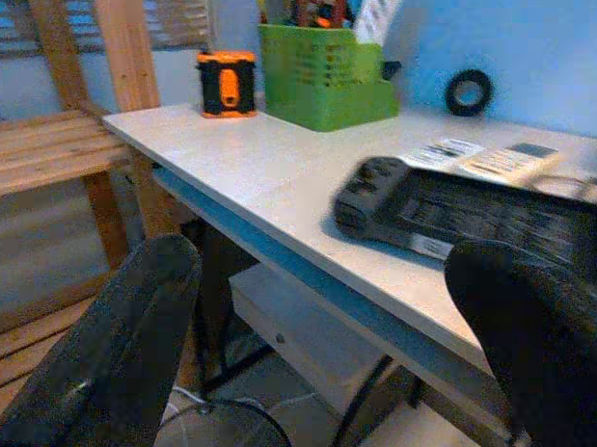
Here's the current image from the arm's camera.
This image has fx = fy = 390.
- How far is the black game controller @ [450, 215] from where the picture was taken (cm)?
= 26.5
- hey which is further back, the point at [193, 421] or the point at [31, 41]
= point at [31, 41]
- In this picture, how far from the camera is the point at [512, 196] (cm)?
= 27.8
- Measure the straight-line distance from the point at [134, 88] to the black game controller @ [450, 215]. (in cm)
= 53.1
- How far is the point at [235, 67] from me, looking through this camera (cm)?
= 55.3
- I want to know how far the point at [134, 88] is from the camera. (in cm)
= 60.1
- What is the distance between the camera and the point at [319, 264] (cm)?
= 28.2
